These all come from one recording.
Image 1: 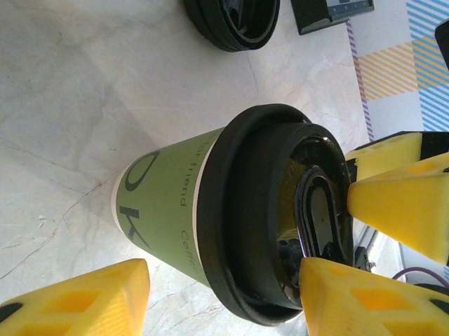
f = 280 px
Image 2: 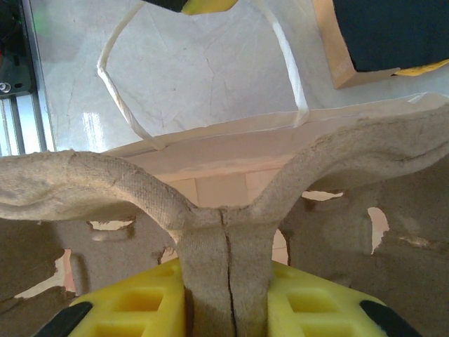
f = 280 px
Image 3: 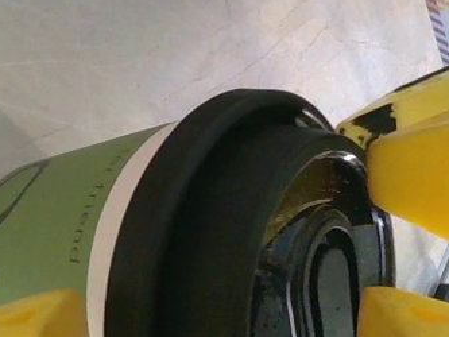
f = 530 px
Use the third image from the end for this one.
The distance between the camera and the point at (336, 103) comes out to 42.2 centimetres.
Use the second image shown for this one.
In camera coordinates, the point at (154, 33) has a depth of 39.1 centimetres.
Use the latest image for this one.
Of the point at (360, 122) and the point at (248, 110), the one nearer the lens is the point at (248, 110).
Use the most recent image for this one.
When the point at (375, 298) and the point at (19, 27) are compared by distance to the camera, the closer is the point at (375, 298).
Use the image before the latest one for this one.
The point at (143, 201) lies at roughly 6.4 centimetres from the camera.
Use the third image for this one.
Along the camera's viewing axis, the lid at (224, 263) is 9.0 centimetres out.
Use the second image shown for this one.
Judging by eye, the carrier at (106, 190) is 6.7 centimetres from the camera.
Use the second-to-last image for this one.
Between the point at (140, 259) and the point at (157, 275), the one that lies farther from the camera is the point at (140, 259).
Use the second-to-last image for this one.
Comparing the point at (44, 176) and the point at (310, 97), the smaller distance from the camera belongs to the point at (44, 176).
